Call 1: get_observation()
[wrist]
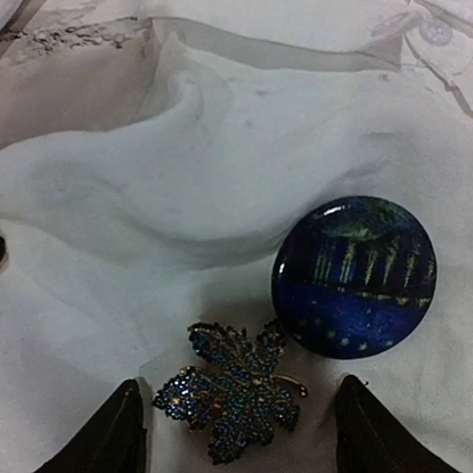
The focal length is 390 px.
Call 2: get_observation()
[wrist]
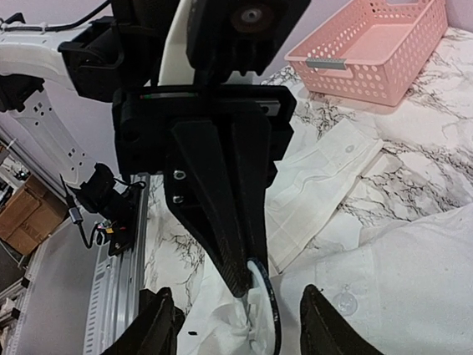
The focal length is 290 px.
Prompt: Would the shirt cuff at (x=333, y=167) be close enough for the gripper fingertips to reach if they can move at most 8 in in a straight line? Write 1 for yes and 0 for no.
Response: 0

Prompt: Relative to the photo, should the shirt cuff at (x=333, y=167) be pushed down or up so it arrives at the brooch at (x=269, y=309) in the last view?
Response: Down

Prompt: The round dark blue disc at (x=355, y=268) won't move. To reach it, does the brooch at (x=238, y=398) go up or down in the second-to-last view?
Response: Up

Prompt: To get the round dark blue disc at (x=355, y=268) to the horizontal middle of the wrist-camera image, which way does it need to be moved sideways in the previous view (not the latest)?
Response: Left

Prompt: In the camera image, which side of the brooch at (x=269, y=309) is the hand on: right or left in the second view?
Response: Left

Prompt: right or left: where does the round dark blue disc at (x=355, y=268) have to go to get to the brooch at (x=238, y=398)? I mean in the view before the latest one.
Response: Left

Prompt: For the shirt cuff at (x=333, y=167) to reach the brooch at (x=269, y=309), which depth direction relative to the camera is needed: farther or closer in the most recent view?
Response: Closer

